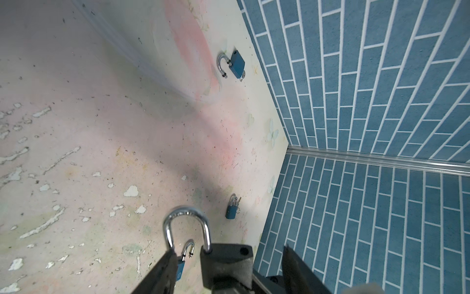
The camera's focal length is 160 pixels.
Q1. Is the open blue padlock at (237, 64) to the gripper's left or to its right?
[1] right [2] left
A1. 1

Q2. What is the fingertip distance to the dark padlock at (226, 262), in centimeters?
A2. 0.3 centimeters

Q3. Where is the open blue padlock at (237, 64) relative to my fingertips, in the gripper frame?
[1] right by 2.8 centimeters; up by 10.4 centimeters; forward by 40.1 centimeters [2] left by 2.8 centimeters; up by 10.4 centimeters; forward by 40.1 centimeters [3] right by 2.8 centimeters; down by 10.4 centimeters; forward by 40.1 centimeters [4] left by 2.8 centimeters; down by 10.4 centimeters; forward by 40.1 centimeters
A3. 1

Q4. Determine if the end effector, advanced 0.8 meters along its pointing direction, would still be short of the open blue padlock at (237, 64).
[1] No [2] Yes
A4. 1

